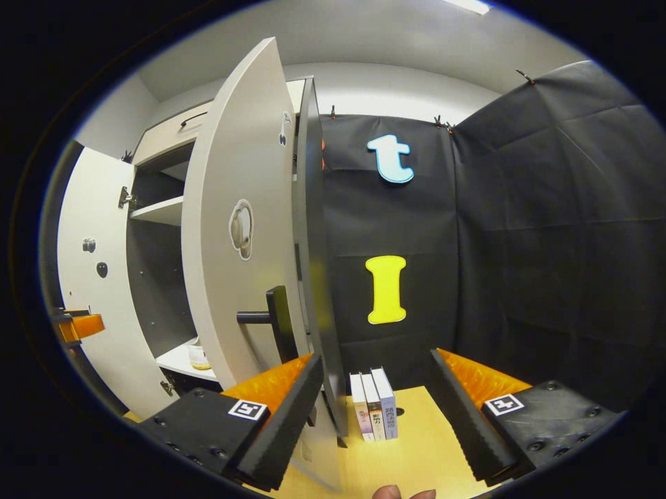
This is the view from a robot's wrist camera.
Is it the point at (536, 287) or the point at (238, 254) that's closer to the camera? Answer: the point at (238, 254)
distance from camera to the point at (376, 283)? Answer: roughly 881 mm
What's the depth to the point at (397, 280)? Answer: roughly 884 mm
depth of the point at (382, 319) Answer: roughly 878 mm
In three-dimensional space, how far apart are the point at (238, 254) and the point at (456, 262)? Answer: roughly 967 mm
